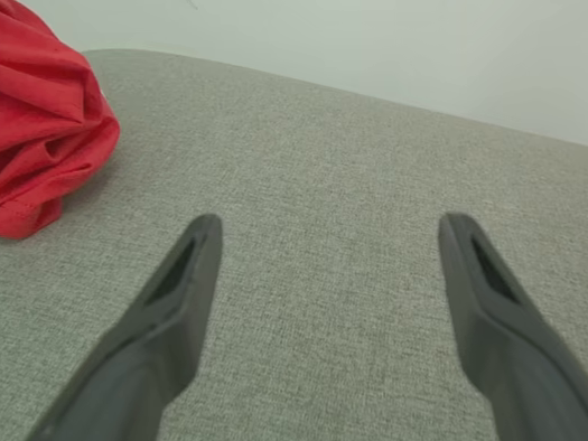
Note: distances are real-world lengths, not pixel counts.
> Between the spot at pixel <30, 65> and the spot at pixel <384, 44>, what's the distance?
43.6 centimeters.
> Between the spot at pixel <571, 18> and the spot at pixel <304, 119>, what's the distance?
35.9 centimeters.
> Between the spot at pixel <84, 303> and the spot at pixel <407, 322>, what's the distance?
13.8 centimeters.
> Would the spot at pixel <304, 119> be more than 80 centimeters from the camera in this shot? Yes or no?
No.
